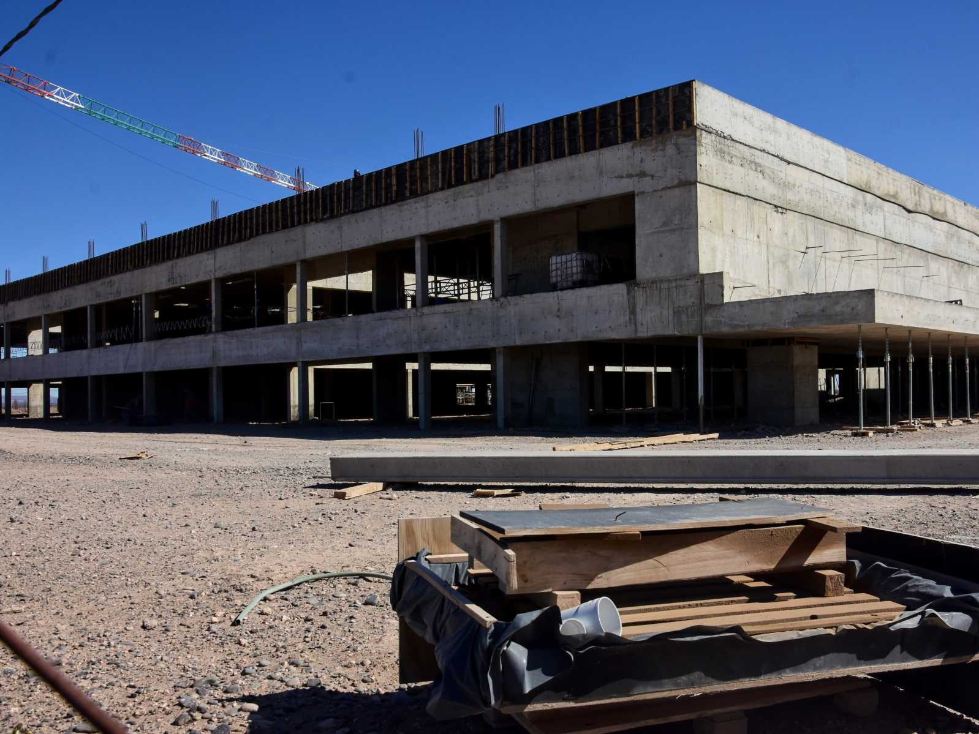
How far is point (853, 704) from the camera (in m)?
4.08
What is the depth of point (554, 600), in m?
3.70
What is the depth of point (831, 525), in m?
4.26
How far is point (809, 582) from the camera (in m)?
4.27
